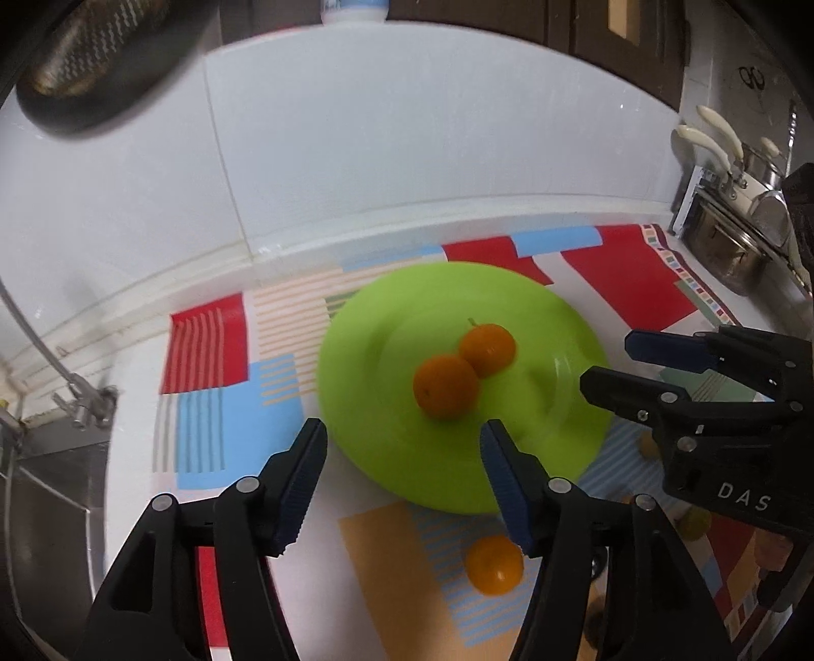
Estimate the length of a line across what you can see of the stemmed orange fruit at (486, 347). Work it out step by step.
True span: about 3.6 cm
Edges: (471, 330), (505, 368)
Span in pixels = sqrt((505 - 471)^2 + (368 - 330)^2) = 51 px
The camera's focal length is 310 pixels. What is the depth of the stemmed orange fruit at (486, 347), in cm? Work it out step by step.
Distance from the camera = focal length * true span / span in pixels = 310 * 3.6 / 51 = 21.9 cm
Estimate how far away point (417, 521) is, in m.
0.161
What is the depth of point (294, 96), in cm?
17.7
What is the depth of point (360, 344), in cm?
22.9
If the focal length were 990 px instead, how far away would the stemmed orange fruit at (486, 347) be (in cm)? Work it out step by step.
Distance from the camera = focal length * true span / span in pixels = 990 * 3.6 / 51 = 69.9 cm
